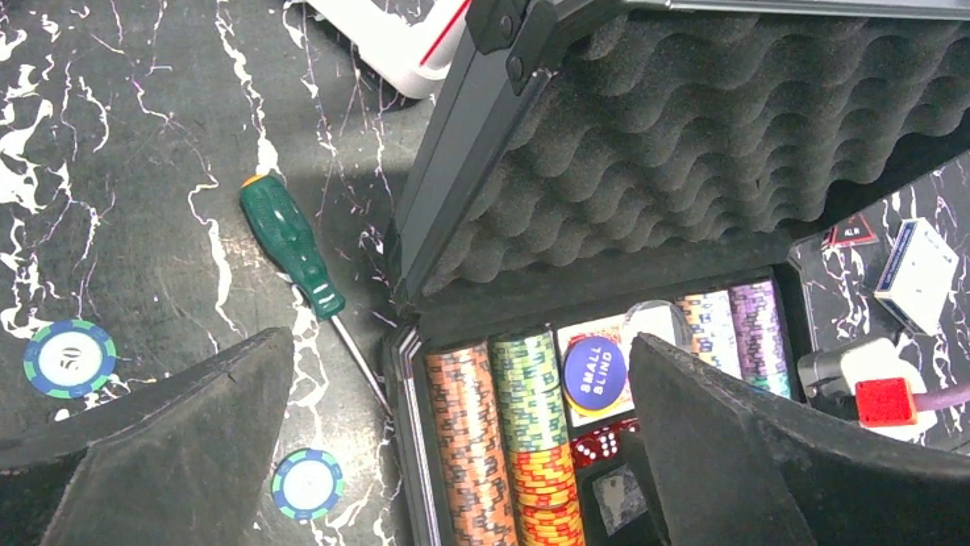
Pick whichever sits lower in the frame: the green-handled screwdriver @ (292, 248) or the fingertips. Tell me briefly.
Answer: The fingertips are lower in the frame.
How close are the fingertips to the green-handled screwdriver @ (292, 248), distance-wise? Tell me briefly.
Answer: approx 19 centimetres
